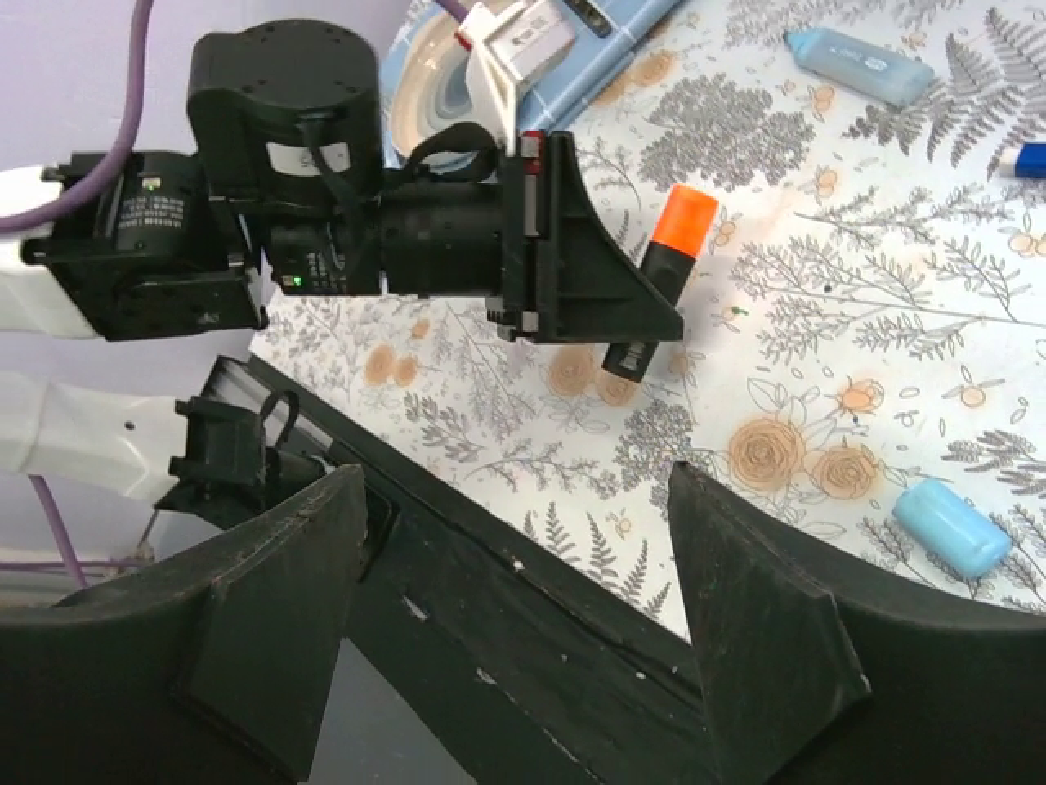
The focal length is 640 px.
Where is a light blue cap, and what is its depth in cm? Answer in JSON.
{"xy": [932, 514], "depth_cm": 27.1}
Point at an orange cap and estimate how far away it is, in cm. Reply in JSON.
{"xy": [688, 213], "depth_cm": 33.6}
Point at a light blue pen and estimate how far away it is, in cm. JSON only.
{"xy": [862, 66], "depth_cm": 35.7}
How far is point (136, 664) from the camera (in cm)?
6.2
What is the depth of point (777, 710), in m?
0.09
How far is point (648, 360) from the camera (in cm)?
35.8
